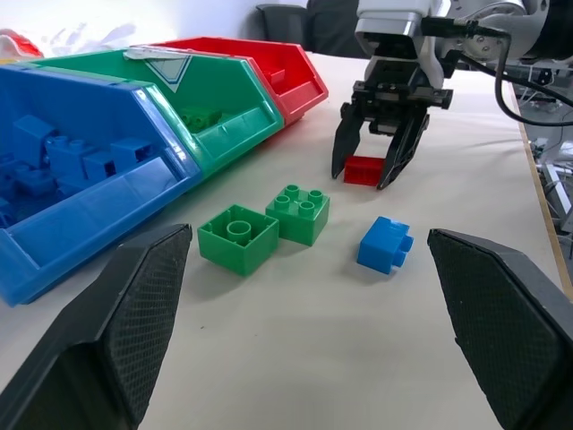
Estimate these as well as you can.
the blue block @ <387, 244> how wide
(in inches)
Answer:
I'd put it at 1.0 inches.
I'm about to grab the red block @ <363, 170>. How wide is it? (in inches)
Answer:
Close to 1.1 inches.
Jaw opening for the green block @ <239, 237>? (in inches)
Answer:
Something like 1.6 inches.
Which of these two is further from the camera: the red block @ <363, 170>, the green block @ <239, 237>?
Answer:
Probably the red block.
